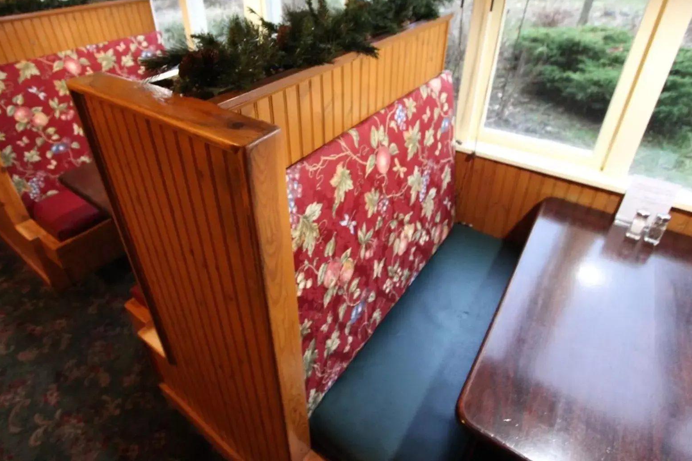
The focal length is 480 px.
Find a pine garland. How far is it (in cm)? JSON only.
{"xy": [295, 40], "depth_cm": 111.0}
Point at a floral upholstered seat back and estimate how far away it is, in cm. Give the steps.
Location: (369, 223)
Edges: (310, 408), (446, 71)
Size in pixels = sqrt((446 - 310)^2 + (408 - 71)^2) = 363 px
Actual size: about 97.1 cm
Distance from the camera = focal length * actual size / size in pixels = 480 * 97.1 / 363 = 128.4 cm
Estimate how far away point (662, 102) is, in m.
1.418
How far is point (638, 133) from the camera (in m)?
1.446
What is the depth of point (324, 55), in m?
1.090
